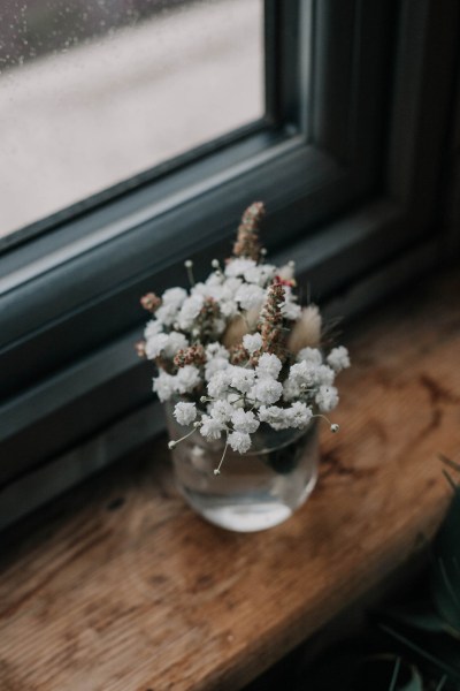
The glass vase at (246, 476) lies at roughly 70 cm from the camera.
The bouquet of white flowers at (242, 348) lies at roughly 64 cm from the camera.
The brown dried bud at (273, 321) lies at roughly 62 cm from the camera.
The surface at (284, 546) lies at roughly 74 cm from the camera.
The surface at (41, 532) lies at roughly 75 cm from the camera.
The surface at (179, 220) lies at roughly 74 cm from the camera.
